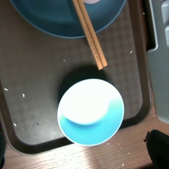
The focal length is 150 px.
- Has the serving tray at x=40, y=84 got more than 40 cm of space between it and the camera?
a: No
b: Yes
- a
- how far apart the point at x=103, y=22 and the serving tray at x=40, y=84
a: 31.6 cm
b: 15.8 cm
c: 63.1 cm
d: 126.1 cm
- b
- depth from camera for the point at x=136, y=150
a: 35.9 cm
b: 19.7 cm
- a
- how far away is the point at x=140, y=59 from the camera in this shot
a: 12.7 cm
b: 7.9 cm
c: 32.5 cm
d: 20.3 cm
- c
- How far is the point at x=140, y=59 from the point at x=66, y=13?
a: 103.0 cm
b: 31.5 cm
c: 17.4 cm
d: 57.0 cm
- c
